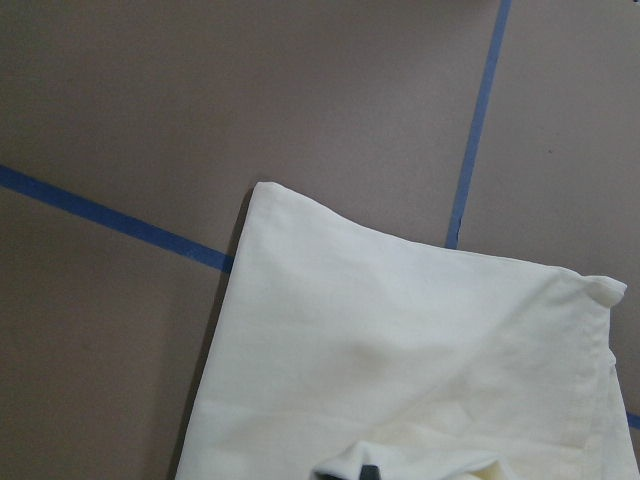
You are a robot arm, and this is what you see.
the surface at x=257, y=229 or the surface at x=460, y=147 in front:
the surface at x=257, y=229
the surface at x=442, y=192 farther than the surface at x=45, y=39 by:
0.078 meters
Euclidean distance the surface at x=442, y=192 to the surface at x=252, y=44:
0.168 meters
